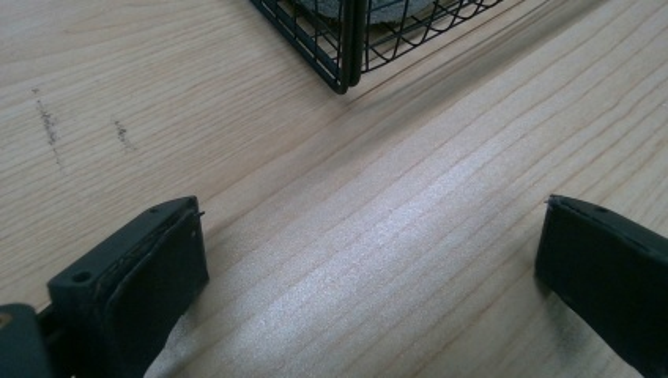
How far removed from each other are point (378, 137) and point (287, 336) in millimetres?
69

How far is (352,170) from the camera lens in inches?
4.44

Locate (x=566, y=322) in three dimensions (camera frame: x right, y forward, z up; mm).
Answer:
(62, 91, -36)

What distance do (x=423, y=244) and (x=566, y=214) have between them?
37 millimetres

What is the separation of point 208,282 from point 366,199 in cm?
5.2

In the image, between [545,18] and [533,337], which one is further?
[545,18]

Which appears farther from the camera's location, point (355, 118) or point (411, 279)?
point (355, 118)

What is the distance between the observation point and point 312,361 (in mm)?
88

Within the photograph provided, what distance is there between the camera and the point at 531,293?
95mm

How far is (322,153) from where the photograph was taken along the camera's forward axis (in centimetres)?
11.6

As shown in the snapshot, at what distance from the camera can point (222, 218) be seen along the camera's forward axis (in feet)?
0.347

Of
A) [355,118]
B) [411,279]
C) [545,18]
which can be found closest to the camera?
[411,279]

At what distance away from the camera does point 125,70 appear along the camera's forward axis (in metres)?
0.134

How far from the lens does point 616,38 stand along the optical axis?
0.139m

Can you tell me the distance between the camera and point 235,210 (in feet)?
0.351

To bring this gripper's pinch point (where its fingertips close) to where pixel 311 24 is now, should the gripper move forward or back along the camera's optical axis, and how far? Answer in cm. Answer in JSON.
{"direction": "forward", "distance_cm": 3.0}

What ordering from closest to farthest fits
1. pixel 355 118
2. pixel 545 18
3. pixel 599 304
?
pixel 599 304 → pixel 355 118 → pixel 545 18

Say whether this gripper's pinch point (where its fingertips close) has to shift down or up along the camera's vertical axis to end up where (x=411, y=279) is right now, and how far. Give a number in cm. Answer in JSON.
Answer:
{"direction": "down", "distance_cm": 1.8}

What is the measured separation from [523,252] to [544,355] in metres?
0.027

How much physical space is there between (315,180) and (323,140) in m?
0.016

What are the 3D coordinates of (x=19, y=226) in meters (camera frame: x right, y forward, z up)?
(-0.097, 0.105, -0.011)

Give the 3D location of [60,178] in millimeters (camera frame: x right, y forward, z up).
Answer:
(-90, 112, 3)

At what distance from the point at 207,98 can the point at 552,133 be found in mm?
125

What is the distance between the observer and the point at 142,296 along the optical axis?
0.061 meters

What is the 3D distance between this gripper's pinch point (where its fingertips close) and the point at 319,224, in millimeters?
17

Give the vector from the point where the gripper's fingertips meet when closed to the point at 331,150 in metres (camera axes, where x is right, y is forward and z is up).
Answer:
(-0.010, 0.003, 0.021)
